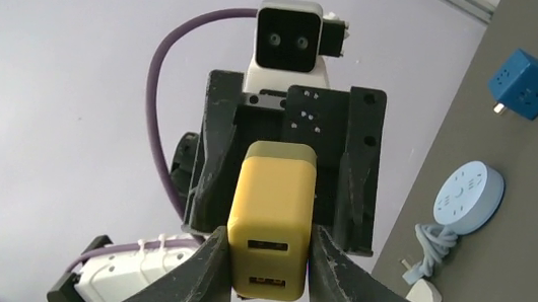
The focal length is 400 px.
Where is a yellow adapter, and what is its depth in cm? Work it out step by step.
Position in the image: (269, 221)
Endpoints: (229, 216), (311, 224)
Apparent size = √((311 - 229)² + (224 - 216)²) = 82 px
True size ≈ 2.6 cm
Depth = focal length × true size / apparent size = 400 × 2.6 / 82 = 12.7 cm
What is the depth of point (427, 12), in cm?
84.3
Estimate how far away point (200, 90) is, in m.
0.803
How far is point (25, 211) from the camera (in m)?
0.772
